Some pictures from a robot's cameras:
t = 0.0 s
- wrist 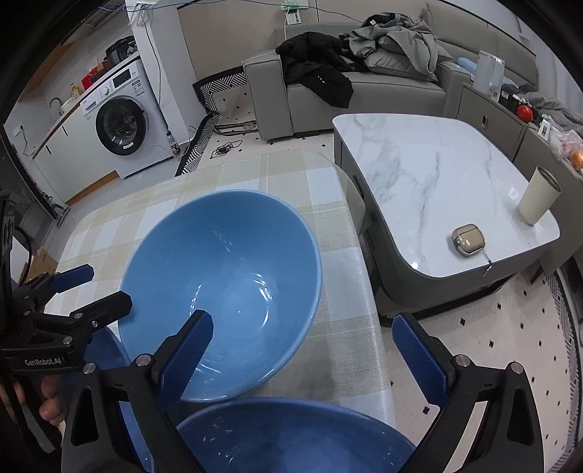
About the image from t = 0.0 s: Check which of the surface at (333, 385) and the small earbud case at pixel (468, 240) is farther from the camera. the small earbud case at pixel (468, 240)
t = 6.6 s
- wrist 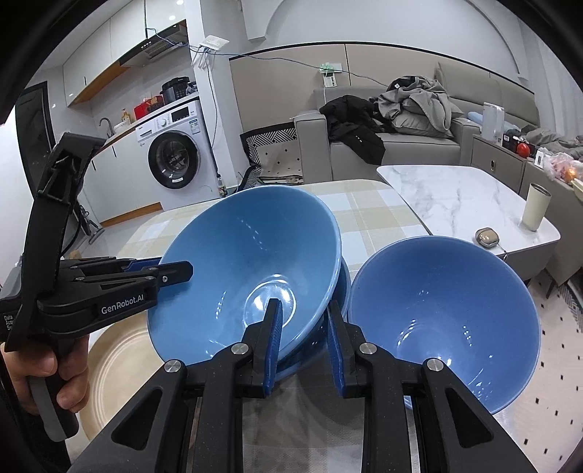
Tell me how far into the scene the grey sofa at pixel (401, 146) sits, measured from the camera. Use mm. 1312 mm
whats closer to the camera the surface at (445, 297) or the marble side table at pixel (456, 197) the surface at (445, 297)
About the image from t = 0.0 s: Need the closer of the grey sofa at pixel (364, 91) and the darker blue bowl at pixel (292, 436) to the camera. the darker blue bowl
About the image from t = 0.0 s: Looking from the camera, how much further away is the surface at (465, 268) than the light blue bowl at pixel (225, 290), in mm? 96 mm
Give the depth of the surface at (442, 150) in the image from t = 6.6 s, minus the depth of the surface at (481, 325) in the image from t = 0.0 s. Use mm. 702 mm
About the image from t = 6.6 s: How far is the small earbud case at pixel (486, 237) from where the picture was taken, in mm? 425 mm
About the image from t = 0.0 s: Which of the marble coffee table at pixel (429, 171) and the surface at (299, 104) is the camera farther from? the surface at (299, 104)
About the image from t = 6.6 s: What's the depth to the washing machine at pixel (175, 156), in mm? 1633 mm
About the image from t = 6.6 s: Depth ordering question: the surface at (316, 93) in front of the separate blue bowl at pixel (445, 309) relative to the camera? nope
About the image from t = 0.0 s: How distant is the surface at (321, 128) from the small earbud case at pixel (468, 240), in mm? 1204 mm
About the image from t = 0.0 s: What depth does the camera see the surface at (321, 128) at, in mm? 1252 mm
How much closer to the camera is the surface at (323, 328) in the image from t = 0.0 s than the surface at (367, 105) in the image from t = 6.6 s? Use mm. 1139 mm
